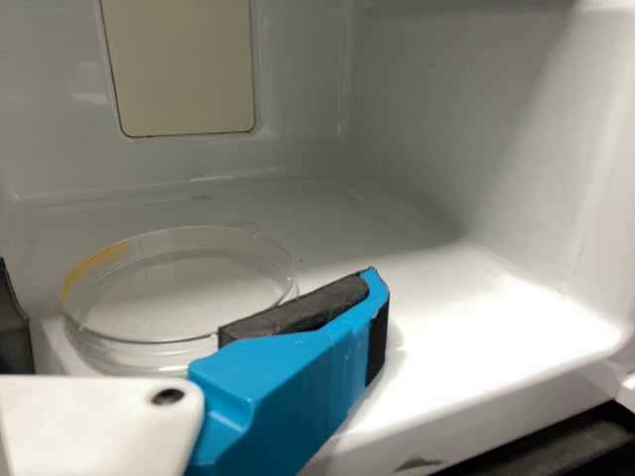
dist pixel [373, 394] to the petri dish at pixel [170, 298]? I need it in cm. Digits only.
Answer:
10.3
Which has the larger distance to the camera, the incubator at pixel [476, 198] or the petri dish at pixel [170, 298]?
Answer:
incubator
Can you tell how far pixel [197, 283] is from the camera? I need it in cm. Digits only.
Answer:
21.8
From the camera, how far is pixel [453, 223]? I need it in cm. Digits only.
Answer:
28.1
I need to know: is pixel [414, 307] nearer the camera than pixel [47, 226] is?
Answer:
yes
